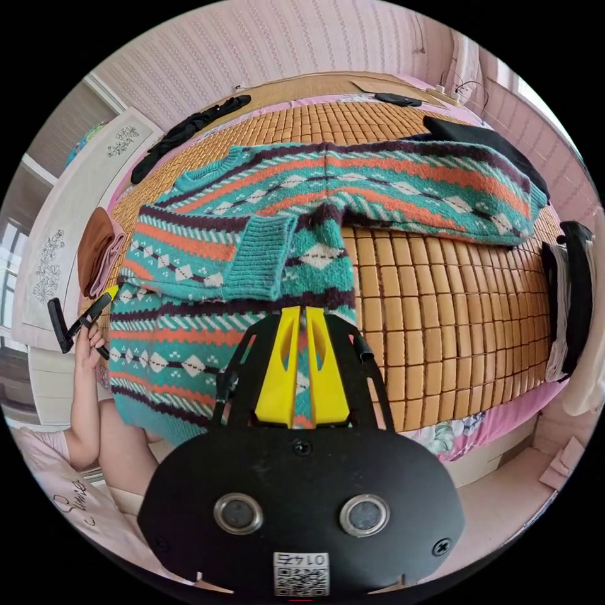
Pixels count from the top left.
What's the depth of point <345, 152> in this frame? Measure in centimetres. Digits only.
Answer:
25.1
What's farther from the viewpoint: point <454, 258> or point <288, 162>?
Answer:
point <288, 162>
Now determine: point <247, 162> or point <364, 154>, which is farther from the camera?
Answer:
point <247, 162>
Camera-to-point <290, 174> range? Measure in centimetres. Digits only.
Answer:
25.9
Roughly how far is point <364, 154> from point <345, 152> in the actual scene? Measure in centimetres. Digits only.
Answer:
3.8
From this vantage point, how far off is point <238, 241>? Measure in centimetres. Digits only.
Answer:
25.2
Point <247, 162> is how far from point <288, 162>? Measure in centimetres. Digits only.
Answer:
11.9
